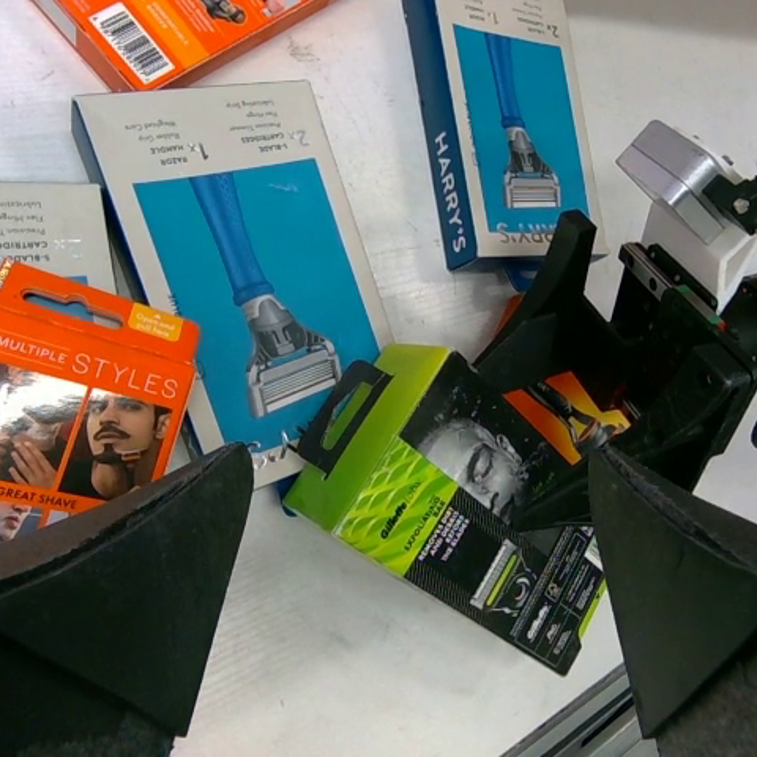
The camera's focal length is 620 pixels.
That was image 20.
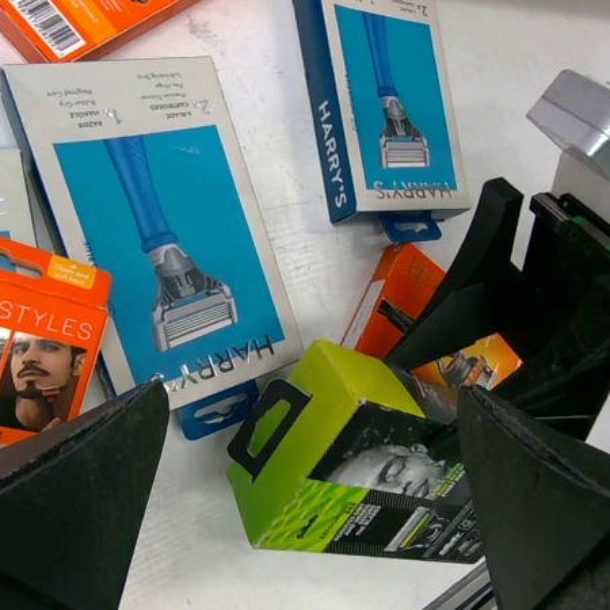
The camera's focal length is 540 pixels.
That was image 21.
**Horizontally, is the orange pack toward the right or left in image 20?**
left

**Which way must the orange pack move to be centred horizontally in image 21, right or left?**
right

